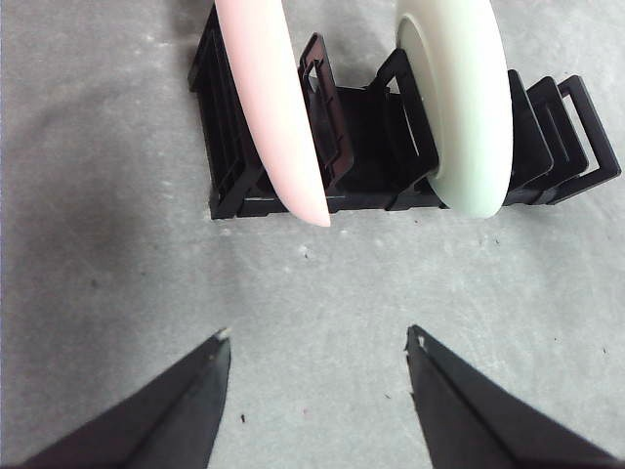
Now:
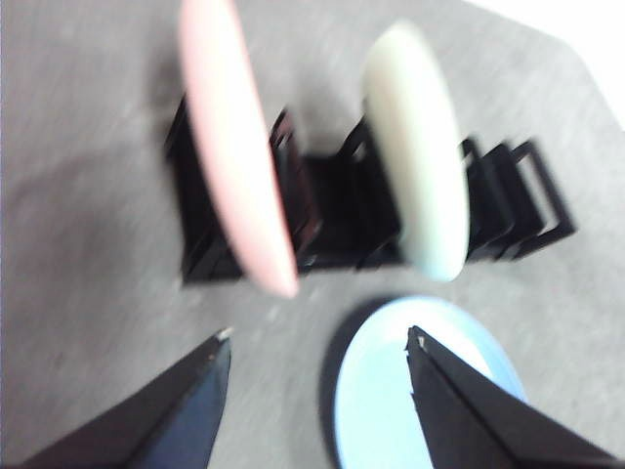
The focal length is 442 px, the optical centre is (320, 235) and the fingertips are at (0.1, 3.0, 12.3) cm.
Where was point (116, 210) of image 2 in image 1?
[143, 140]
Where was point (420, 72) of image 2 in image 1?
out of view
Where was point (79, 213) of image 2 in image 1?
[106, 142]
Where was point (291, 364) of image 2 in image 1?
[321, 298]
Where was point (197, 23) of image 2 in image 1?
out of view
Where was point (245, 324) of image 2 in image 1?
[276, 256]
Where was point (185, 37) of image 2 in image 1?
out of view
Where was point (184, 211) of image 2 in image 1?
[211, 141]
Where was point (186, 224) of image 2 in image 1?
[214, 155]
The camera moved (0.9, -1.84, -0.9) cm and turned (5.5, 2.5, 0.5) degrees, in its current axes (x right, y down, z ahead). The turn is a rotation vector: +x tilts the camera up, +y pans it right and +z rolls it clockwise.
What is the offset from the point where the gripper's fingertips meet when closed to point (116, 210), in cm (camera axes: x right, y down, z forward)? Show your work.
Same point in image 1: (143, 140)
Lens distortion: small
Without the rotation = (143, 140) rotated by (-5.5, -2.5, -0.5) degrees = (123, 184)
Disparity in y = 184 − 210 = -26 px
Pixels from centre = 184 − 235 = -51 px
Depth = (focal length × move down − pixels from centre × move ahead) / disparity = (442 × (-1.84) − (-51) × (-0.9)) / (-26) = (-813.28 − 45.9) / (-26) = -859.18 / (-26) = 33.0 cm
Right of the camera = (x − centre x) × depth / focal length = (116 − 320) × 33.0 / 442 = -15.2 cm
Down from the camera = (y − centre y) × depth / focal length = (210 − 235) × 33.0 / 442 = -1.9 cm
Offset = (right, down, depth) − fingertips = (-15.2, -1.9, 33.0) − (0.1, 3.0, 12.3) = (-15.3, -4.9, 20.7) cm
Is that point where the fingertips would close? no
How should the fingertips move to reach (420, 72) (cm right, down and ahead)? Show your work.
Same point in image 1: out of view, so can't triangulate
Depth ≈ 27.7 cm
Right of the camera = (x − centre x) × depth / focal length = (420 − 320) × 27.7 / 442 = 6.3 cm
Down from the camera = (y − centre y) × depth / focal length = (72 − 235) × 27.7 / 442 = -10.2 cm
Offset = (right, down, depth) − fingertips = (6.3, -10.2, 27.7) − (0.1, 3.0, 12.3) = (6.2, -13.2, 15.4) cm
Is that point where the fingertips would close? no
